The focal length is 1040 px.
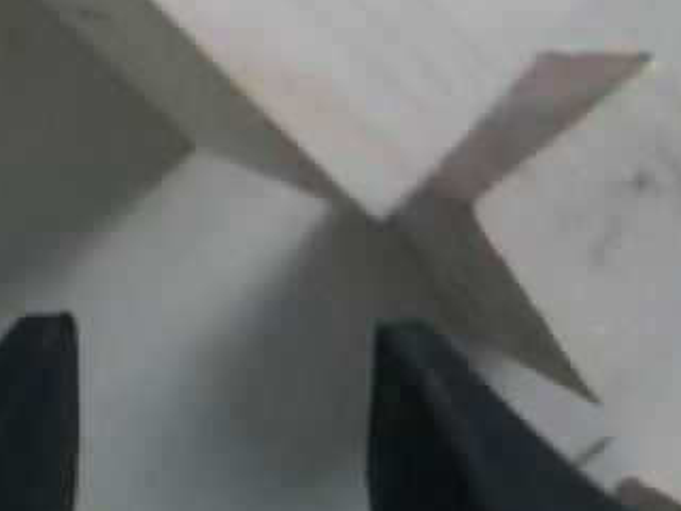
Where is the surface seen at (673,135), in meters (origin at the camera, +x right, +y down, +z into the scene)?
(0.050, -0.019, 0.166)

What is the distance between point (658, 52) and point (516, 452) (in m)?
0.137

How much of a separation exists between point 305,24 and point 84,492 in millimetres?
113

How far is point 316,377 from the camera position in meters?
0.195

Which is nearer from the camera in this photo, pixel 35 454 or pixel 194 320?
pixel 35 454

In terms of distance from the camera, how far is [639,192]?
16.6cm

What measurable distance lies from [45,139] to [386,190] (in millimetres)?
83

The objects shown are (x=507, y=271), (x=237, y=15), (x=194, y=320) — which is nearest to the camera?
(x=237, y=15)

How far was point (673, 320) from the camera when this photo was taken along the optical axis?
6.80 inches

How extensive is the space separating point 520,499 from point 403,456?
23 mm

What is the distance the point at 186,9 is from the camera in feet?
0.307

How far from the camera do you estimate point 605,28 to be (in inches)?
8.01

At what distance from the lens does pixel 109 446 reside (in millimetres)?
183

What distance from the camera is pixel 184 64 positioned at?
0.368 ft

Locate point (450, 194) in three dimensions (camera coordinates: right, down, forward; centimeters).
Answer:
(1.6, -0.9, 16.1)

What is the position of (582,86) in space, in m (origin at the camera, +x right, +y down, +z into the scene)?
(0.038, -0.027, 0.169)

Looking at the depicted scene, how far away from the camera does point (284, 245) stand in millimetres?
187

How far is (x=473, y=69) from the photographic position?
0.348 feet

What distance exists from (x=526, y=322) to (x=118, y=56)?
7.6 cm

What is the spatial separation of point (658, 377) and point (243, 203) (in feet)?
0.306

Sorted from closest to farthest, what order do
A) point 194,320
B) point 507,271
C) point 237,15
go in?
1. point 237,15
2. point 507,271
3. point 194,320

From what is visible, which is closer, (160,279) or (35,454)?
(35,454)

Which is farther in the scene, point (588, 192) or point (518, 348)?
point (518, 348)
